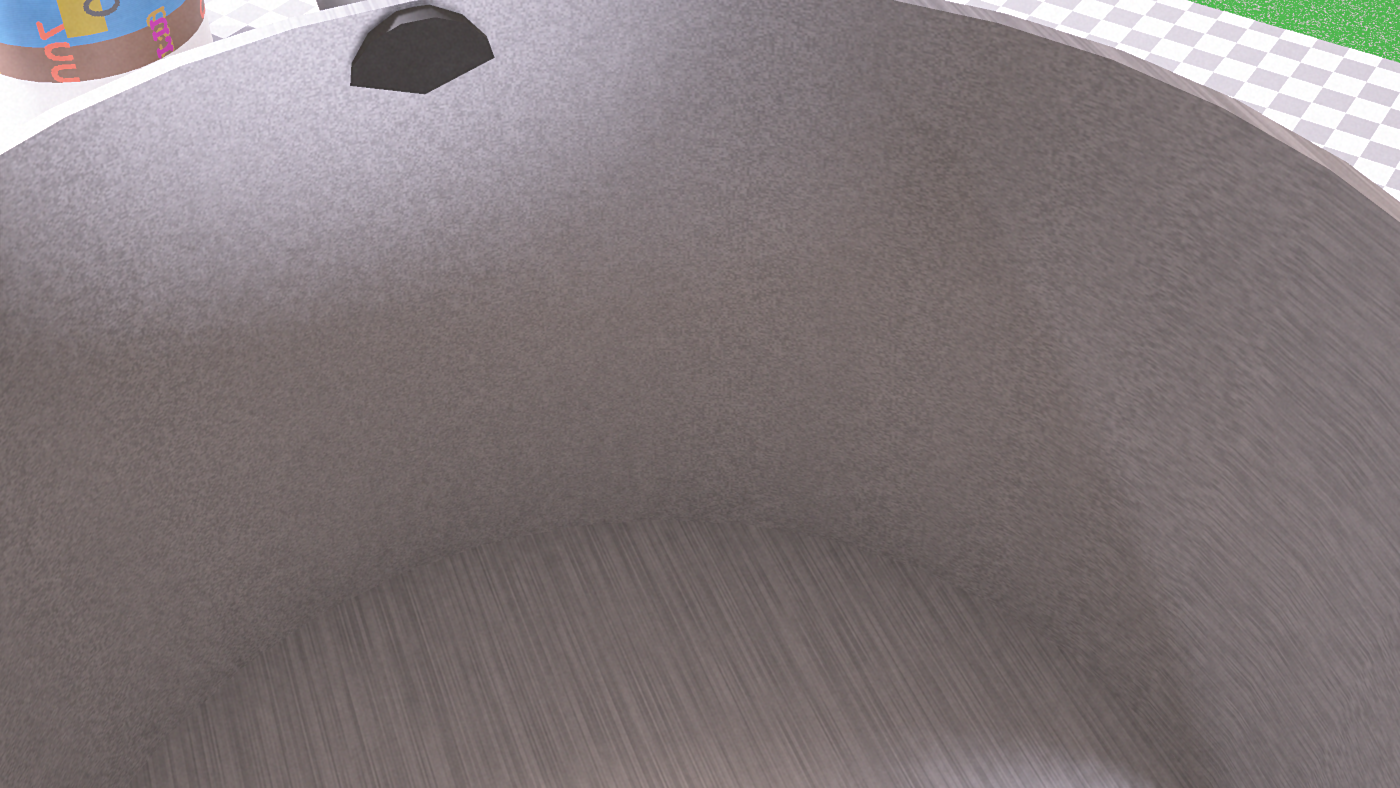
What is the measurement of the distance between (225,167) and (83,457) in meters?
0.046

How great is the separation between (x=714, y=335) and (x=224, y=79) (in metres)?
0.093

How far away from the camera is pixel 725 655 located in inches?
11.27

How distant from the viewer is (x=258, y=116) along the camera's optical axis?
23.0cm

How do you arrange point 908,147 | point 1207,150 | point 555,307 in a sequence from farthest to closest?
point 555,307 > point 908,147 > point 1207,150

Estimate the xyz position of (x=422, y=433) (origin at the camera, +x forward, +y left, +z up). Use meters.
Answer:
(0.281, 0.048, -0.007)

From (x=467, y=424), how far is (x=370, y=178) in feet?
0.180

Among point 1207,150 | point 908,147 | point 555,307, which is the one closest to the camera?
point 1207,150

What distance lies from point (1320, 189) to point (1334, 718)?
0.074 metres

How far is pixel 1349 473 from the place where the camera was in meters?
0.214

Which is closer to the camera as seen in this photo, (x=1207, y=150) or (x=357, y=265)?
(x=1207, y=150)

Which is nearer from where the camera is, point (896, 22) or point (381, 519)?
point (896, 22)

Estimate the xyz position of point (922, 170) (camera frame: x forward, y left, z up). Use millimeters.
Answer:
(248, -34, 34)

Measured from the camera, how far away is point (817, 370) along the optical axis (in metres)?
0.280

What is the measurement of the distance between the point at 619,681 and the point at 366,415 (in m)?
0.062

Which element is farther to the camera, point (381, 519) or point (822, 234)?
point (381, 519)

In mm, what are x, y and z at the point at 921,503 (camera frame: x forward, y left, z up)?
(291, -39, -19)

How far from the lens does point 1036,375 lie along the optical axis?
0.259m

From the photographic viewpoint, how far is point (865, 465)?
29.0 cm

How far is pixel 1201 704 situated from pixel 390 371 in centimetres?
14.1

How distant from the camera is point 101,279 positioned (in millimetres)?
225

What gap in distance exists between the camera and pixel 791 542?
0.306 m

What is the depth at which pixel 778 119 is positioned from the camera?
9.83 inches
